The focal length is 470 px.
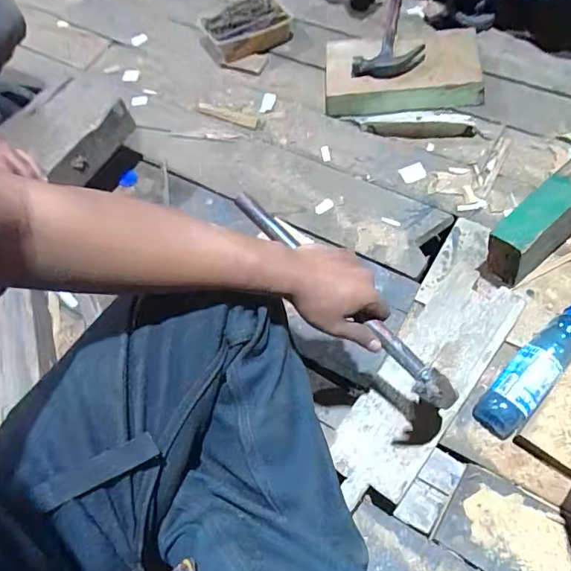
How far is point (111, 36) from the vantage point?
1179 millimetres

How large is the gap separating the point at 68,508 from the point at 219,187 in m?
0.604

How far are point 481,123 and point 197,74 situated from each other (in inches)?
23.51

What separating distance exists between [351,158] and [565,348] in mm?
500

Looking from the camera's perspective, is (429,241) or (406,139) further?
(406,139)

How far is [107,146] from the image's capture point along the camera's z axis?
34.07 inches

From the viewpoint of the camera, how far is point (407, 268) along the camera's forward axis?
73.8 centimetres

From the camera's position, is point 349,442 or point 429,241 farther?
point 429,241

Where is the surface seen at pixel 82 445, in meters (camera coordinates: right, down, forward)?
(-0.184, 0.150, 0.446)

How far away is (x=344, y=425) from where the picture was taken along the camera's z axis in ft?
1.905

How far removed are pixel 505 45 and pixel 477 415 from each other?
710 millimetres

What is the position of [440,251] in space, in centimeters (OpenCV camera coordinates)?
(25.0, -5.3, 73.3)

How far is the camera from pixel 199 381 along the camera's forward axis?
0.473 meters

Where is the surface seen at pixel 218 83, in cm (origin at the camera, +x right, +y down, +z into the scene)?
(-12.9, -41.0, 104.4)

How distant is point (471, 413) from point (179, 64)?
0.928m

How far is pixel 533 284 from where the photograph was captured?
679 millimetres

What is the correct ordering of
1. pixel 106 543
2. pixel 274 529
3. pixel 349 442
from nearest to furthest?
pixel 106 543, pixel 274 529, pixel 349 442

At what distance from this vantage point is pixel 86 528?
42.4 cm

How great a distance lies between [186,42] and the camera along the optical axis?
44.25 inches

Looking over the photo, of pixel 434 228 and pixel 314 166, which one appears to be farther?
pixel 314 166

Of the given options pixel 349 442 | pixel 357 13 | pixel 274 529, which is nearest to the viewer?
pixel 274 529

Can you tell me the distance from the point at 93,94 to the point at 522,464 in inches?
34.77

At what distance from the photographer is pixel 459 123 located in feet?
2.734
